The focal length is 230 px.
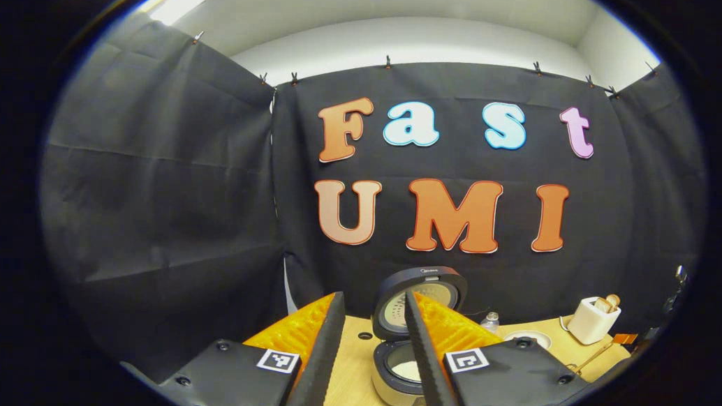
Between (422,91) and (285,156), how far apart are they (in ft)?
2.477

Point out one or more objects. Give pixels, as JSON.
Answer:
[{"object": "rice cooker", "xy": [405, 378]}]

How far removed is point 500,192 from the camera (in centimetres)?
73.3

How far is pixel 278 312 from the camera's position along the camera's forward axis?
3.328 feet

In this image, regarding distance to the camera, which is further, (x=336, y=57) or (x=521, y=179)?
(x=336, y=57)

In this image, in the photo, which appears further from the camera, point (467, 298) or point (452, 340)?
point (467, 298)

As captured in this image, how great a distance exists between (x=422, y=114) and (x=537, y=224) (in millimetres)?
704

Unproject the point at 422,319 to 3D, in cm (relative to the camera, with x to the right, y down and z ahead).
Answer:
(3.4, 7.6, 10.7)

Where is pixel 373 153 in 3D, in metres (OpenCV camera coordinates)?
(0.053, -0.235, 0.914)

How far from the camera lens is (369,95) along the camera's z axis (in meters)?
0.926

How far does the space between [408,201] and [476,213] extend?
0.901 feet

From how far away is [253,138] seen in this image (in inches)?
37.88

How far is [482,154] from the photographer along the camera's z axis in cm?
76.2

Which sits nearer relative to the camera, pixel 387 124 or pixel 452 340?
pixel 452 340

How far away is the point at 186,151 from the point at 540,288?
152.4cm

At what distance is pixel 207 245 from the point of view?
672mm

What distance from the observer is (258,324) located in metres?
0.845

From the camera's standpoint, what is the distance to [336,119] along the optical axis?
0.978 metres
